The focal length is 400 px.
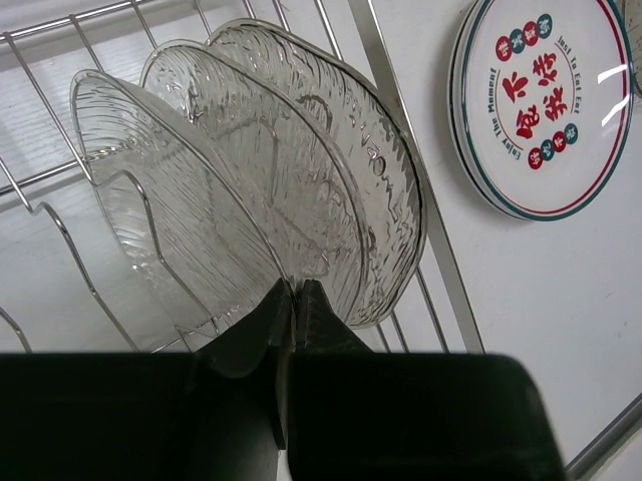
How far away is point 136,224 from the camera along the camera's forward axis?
0.205m

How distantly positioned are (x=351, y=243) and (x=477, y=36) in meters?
0.238

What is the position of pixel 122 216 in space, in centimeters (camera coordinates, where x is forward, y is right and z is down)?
(20.8, -10.1, -1.5)

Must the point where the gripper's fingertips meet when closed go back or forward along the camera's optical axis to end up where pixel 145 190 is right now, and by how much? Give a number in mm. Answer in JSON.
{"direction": "forward", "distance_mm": 36}

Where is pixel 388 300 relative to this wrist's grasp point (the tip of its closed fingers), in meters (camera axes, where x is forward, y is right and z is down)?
(0.007, 0.035, 0.005)

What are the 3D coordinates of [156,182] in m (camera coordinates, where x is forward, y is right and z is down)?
(0.178, -0.071, -0.028)

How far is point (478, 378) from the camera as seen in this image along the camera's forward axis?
3.3cm

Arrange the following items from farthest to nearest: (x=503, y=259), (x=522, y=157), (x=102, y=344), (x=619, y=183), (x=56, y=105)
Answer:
1. (x=619, y=183)
2. (x=503, y=259)
3. (x=522, y=157)
4. (x=102, y=344)
5. (x=56, y=105)

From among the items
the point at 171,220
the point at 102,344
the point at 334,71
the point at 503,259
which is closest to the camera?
the point at 334,71

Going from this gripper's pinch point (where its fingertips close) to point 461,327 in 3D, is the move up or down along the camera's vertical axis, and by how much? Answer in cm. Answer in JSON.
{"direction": "down", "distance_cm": 5.7}

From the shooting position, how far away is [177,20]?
226mm

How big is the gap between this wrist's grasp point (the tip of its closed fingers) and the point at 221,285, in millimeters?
58

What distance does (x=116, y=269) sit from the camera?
0.755ft

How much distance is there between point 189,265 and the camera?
198 millimetres

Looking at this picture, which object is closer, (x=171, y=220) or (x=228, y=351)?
(x=228, y=351)

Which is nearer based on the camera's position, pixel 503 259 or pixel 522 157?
pixel 522 157

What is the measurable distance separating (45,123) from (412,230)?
199 millimetres

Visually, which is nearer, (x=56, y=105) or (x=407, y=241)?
(x=407, y=241)

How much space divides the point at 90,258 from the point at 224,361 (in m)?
0.188

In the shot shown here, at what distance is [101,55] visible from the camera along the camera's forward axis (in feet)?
0.701

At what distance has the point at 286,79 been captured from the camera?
0.477ft

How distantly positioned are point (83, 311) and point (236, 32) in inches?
6.88

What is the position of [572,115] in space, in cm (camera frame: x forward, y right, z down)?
(34.7, 23.1, -11.5)

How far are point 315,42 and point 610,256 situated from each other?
1.273 feet

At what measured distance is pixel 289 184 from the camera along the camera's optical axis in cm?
15.1

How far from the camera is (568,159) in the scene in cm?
35.0

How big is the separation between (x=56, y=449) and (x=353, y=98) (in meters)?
0.127
